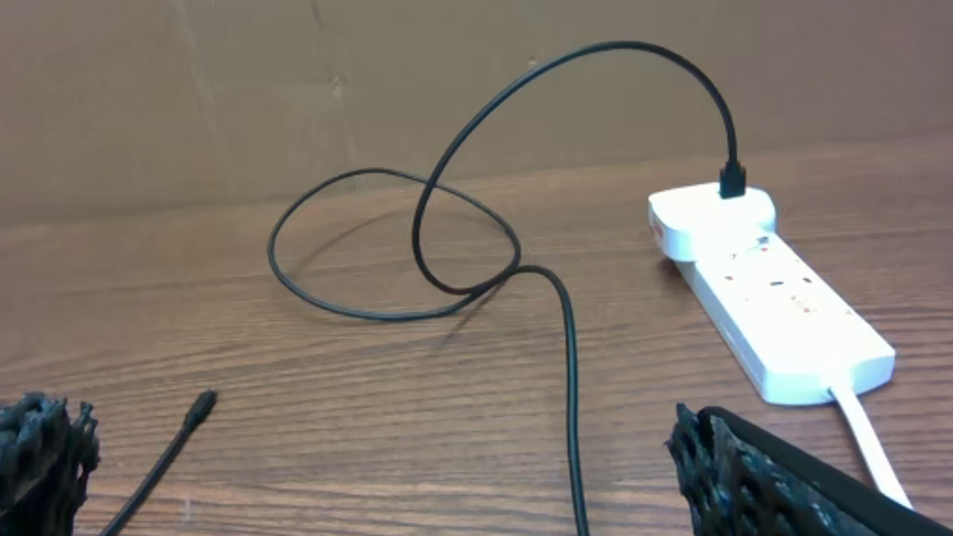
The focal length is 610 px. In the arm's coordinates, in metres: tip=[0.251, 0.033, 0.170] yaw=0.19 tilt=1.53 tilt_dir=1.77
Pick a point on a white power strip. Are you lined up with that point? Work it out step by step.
White power strip: at (814, 354)
Spot straight below the gripper: below the picture
Gap right in the picture ≈ 0.184 m
Gap up in the picture ≈ 0.170 m
Picture right, in the arm's axes = (cos(yaw), sin(yaw)) = (cos(0.19), sin(0.19)) = (0.982, 0.189)
Picture up, in the arm's axes = (-sin(yaw), cos(yaw)) = (-0.189, 0.982)
Move = gap right * picture right + gap up * picture up = 0.184 * (0.982, 0.189) + 0.170 * (-0.189, 0.982) = (0.149, 0.202) m
Target = tip + move = (0.251, 0.033) + (0.149, 0.202) = (0.400, 0.235) m
Length of the move = sqrt(0.149^2 + 0.202^2) = 0.251 m
Lined up (within 0.02 m)? 0.251 >= 0.02, so no
